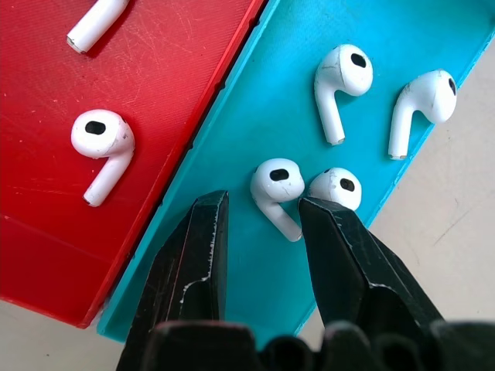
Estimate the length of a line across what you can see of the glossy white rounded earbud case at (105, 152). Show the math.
Real span ≈ 2.4 cm
Opposite edges: (96, 110), (113, 187)
Span in pixels = √((113 − 96)² + (187 − 110)²) = 79 px
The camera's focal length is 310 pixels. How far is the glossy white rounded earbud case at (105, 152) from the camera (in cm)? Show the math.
Distance = focal length × real span ÷ span in pixels = 310 × 2.4 ÷ 79 = 9.4 cm
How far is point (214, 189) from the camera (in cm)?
10.4
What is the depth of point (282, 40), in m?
0.097
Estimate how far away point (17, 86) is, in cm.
9.1
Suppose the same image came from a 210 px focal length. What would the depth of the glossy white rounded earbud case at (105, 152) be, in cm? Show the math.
Distance = focal length × real span ÷ span in pixels = 210 × 2.4 ÷ 79 = 6.4 cm
